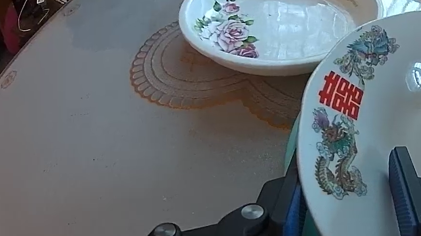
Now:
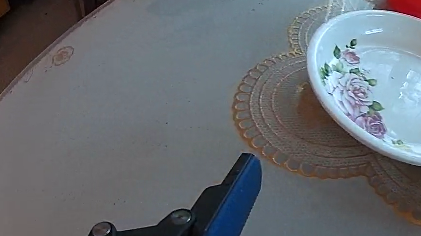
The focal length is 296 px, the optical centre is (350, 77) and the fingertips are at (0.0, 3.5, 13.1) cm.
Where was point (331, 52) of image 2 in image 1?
[210, 7]
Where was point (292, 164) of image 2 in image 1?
[174, 102]
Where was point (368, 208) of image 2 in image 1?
[242, 126]
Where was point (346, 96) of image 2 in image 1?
[223, 37]
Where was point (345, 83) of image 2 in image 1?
[222, 28]
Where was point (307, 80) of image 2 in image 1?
[182, 32]
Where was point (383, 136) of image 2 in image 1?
[254, 59]
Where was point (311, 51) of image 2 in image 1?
[183, 10]
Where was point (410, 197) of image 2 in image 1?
[284, 110]
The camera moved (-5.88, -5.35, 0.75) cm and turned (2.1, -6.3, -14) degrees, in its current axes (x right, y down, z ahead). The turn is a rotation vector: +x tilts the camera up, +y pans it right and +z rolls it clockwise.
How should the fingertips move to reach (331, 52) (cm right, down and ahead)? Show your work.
Match in image 1: (210, 7)
Lens distortion: too large to triangulate
Depth ≈ 22.2 cm
Right of the camera = (x − centre x) × depth / focal length = (331 − 350) × 22.2 / 296 = -1.4 cm
Down from the camera = (y − centre y) × depth / focal length = (52 − 77) × 22.2 / 296 = -1.9 cm
Offset = (right, down, depth) − fingertips = (-1.4, -1.9, 22.2) − (0.0, 3.5, 13.1) = (-1.4, -5.4, 9.1) cm
Between the fingers? no
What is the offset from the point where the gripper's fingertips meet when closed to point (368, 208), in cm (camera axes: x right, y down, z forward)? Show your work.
Match in image 1: (242, 126)
Lens distortion: too large to triangulate
Depth ≈ 15.3 cm
Right of the camera ≈ 1.0 cm
Down from the camera ≈ 7.3 cm
Offset = (right, down, depth) − fingertips = (1.0, 7.3, 15.3) − (0.0, 3.5, 13.1) = (1.0, 3.8, 2.2) cm
Between the fingers? no
